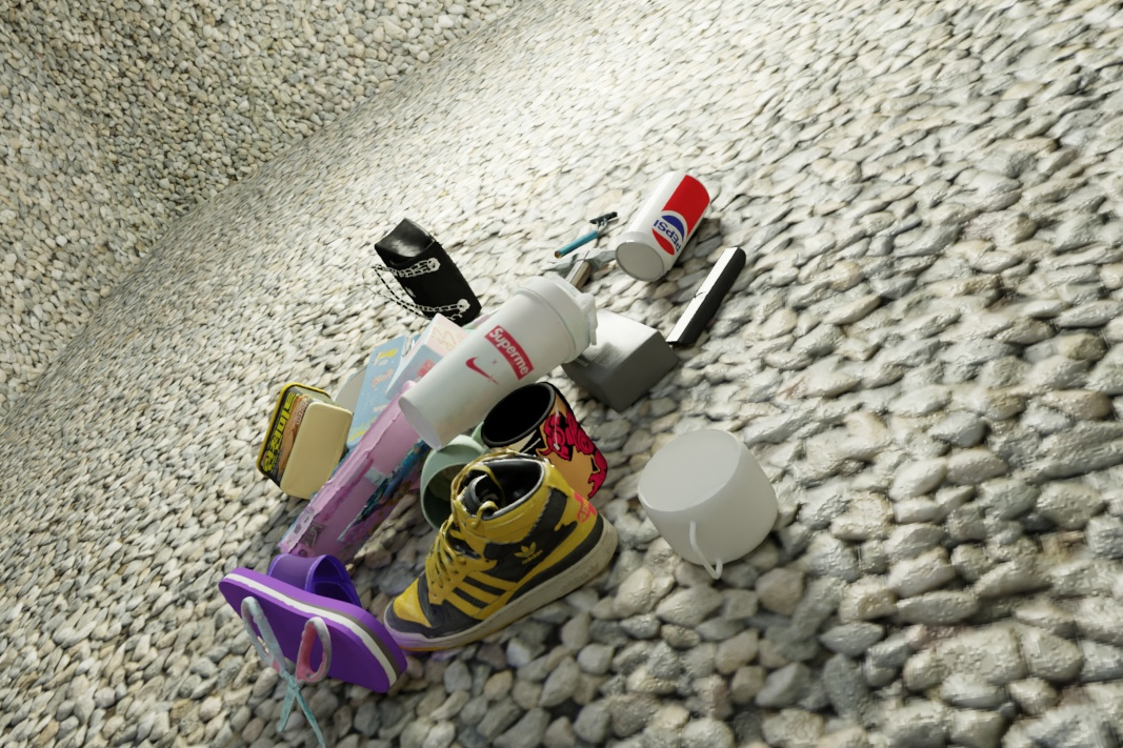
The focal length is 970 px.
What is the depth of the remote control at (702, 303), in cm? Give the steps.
Edges: (742, 249), (676, 347)
Physical size across the line of sight ≈ 12.5 cm
Size in pixels = √((742 - 676)² + (347 - 249)²) = 118 px
Distance = focal length × physical size / size in pixels = 970 × 12.5 / 118 = 102.8 cm
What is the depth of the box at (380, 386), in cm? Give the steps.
Edges: (396, 337), (351, 450)
Physical size across the line of sight ≈ 15.3 cm
Size in pixels = √((396 - 351)² + (450 - 337)²) = 122 px
Distance = focal length × physical size / size in pixels = 970 × 15.3 / 122 = 121.6 cm
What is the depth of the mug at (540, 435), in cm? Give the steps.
Edges: (485, 417), (605, 479)
Physical size across the line of sight ≈ 13.0 cm
Size in pixels = √((605 - 485)² + (479 - 417)²) = 135 px
Distance = focal length × physical size / size in pixels = 970 × 13.0 / 135 = 93.4 cm
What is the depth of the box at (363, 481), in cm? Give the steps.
Edges: (399, 406), (280, 552)
Physical size across the line of sight ≈ 20.2 cm
Size in pixels = √((399 - 280)² + (552 - 406)²) = 188 px
Distance = focal length × physical size / size in pixels = 970 × 20.2 / 188 = 104.2 cm
